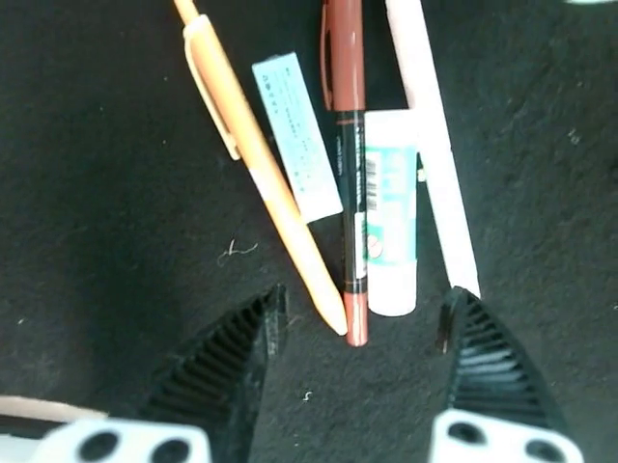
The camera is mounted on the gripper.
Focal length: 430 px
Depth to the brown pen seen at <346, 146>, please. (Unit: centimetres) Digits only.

17.3

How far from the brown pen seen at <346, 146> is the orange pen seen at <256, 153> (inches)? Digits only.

1.4

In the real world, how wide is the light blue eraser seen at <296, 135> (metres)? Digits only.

0.018

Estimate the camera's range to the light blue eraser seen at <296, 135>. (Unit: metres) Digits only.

0.175

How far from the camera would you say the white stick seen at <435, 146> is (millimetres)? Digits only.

183

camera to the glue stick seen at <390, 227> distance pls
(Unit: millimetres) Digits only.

176

